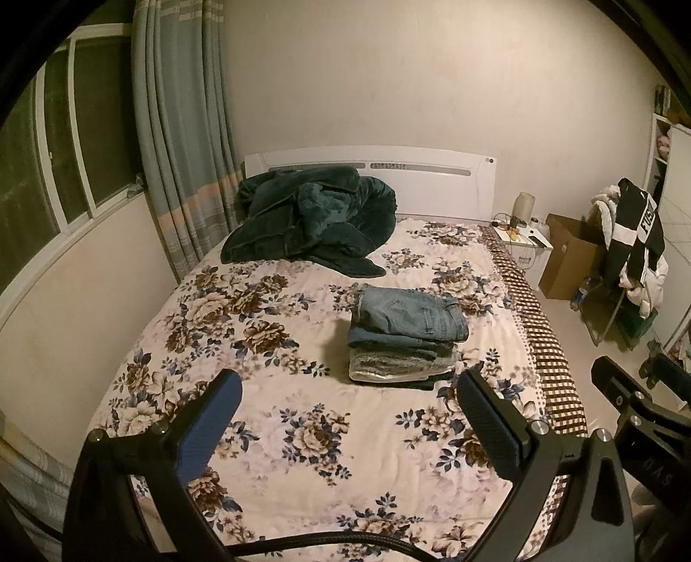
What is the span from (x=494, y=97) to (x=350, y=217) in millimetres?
1503

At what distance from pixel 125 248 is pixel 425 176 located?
2092 millimetres

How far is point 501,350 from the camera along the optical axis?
2.983ft

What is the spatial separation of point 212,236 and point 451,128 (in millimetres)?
2002

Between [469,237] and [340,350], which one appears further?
[469,237]

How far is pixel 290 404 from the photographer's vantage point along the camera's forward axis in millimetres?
801

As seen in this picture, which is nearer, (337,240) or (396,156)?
(337,240)

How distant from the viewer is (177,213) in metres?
1.376

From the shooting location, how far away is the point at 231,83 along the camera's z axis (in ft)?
4.944

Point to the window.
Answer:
(56,143)

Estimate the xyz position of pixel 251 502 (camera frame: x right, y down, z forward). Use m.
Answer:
(-0.276, 0.600, 0.548)

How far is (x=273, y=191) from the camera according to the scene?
1647 millimetres

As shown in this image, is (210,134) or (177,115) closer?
(177,115)

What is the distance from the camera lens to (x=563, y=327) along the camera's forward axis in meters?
1.656

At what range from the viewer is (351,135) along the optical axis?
69.10 inches

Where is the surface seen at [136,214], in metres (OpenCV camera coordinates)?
(-1.246, -0.464, 1.145)

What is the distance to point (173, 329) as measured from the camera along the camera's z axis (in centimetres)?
104.8

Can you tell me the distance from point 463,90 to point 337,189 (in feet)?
4.143
